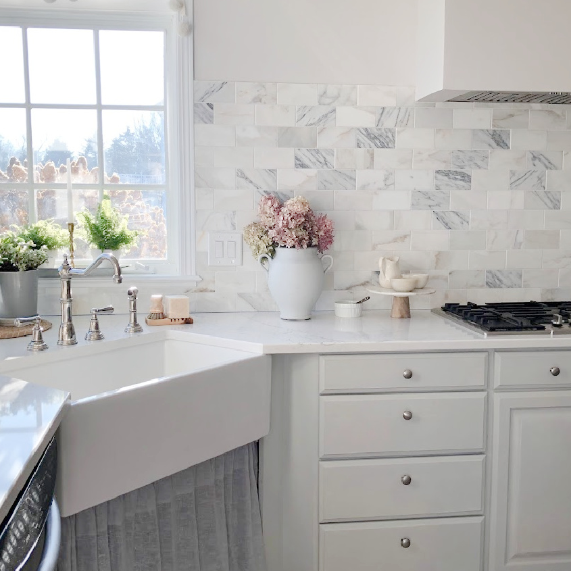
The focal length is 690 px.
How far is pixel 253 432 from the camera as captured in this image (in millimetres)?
2094

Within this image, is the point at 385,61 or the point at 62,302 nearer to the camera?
the point at 62,302

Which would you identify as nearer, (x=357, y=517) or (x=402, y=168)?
(x=357, y=517)

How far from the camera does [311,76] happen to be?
269 cm

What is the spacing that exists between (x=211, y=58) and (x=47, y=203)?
850 millimetres

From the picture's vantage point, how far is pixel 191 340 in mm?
2328

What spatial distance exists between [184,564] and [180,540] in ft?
0.23

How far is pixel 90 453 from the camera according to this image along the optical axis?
62.9 inches

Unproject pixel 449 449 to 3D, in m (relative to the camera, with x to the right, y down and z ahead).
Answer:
(0.53, 0.53, 2.23)

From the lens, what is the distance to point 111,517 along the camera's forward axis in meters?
1.73

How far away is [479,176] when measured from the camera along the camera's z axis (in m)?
2.79

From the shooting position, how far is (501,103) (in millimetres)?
2756

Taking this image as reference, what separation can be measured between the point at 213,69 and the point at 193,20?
20cm

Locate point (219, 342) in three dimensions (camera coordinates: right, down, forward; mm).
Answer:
(-216, 187, 2247)

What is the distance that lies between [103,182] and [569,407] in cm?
190

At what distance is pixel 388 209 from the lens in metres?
2.76

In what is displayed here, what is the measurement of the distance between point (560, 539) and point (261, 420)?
3.62 feet

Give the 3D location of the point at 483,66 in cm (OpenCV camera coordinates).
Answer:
(69, -76, 239)

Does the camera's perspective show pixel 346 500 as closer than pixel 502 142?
Yes

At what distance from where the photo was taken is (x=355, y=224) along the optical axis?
275 cm

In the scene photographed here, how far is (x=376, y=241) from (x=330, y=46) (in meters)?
0.79
